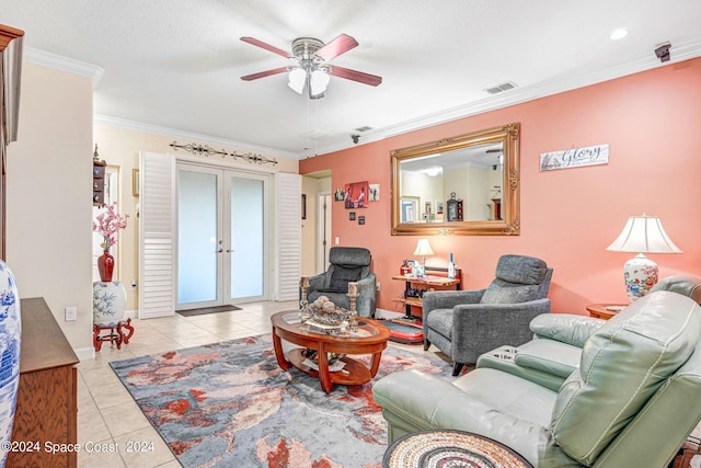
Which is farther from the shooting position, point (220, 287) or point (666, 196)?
point (220, 287)

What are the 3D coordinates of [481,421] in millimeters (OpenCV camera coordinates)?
(393, 563, 1086)

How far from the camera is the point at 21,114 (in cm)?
301

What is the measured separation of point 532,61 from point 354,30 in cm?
157

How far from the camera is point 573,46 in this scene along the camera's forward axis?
2787 millimetres

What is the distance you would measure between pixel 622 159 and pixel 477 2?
1.87 metres

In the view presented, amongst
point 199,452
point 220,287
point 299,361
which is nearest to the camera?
point 199,452

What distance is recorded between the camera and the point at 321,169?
20.5 ft

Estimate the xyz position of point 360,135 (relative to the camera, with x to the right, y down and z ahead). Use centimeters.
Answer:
(15, -146, 537)

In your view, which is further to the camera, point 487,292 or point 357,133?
point 357,133

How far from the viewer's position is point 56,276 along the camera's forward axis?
10.3 feet

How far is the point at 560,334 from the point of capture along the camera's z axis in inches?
86.9

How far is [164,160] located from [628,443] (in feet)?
17.9

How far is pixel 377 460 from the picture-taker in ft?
5.87

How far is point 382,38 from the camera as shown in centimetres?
274

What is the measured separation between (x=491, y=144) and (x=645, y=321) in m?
3.33

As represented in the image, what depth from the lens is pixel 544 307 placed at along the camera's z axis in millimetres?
3016

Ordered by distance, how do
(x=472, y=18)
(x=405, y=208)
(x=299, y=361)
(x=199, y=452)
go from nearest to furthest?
1. (x=199, y=452)
2. (x=472, y=18)
3. (x=299, y=361)
4. (x=405, y=208)

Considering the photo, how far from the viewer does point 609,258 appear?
3.10 m

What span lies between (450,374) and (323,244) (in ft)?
14.6

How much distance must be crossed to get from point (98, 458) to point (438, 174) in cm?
399

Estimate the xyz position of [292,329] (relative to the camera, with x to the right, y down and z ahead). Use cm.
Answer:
(-42, 70, 267)

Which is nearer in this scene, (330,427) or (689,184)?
(330,427)
